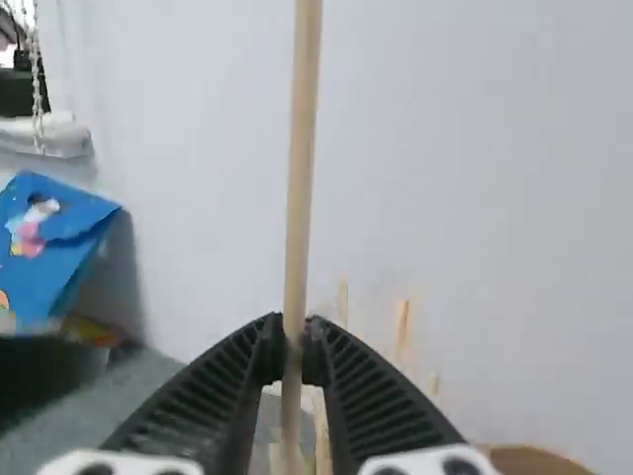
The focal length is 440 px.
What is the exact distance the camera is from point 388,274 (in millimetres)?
399

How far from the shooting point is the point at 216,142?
0.444 meters

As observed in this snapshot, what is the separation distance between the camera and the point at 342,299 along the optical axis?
1.410 ft

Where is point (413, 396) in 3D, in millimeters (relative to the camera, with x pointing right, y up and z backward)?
(18, -32, -92)

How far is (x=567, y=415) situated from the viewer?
360 millimetres

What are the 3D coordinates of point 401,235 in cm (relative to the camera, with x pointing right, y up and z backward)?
(6.4, 0.3, -38.3)

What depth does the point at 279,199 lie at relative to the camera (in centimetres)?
43.0

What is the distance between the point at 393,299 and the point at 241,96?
0.234 m

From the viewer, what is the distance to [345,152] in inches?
15.13

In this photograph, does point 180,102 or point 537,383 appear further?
point 180,102

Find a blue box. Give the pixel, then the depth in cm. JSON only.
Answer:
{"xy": [49, 247], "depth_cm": 50.9}

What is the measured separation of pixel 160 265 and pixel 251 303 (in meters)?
0.133

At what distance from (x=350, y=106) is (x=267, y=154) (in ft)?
0.316

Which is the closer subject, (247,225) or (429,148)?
(429,148)

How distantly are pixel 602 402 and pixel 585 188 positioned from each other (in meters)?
0.167

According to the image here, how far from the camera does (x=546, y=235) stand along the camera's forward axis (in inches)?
12.97

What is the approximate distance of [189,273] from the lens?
20.43 inches

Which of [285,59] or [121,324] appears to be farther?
[121,324]
